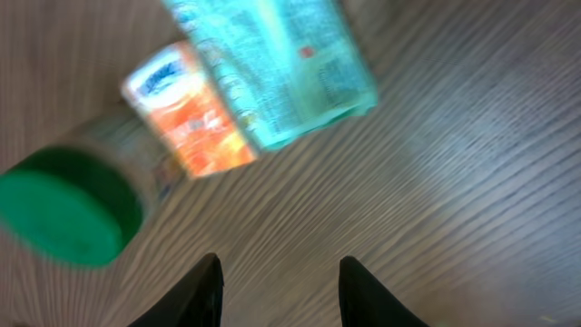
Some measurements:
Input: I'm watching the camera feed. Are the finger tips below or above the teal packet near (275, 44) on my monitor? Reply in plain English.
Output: In the 2D image, the finger tips are below the teal packet near (275, 44).
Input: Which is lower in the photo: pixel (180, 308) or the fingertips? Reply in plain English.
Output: Pixel (180, 308) is lower in the photo.
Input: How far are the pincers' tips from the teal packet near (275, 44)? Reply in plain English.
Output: 100 millimetres, roughly.
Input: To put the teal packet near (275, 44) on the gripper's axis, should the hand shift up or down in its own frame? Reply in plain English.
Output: Shift up.
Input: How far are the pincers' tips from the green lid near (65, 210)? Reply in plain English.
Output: 114 millimetres, roughly.
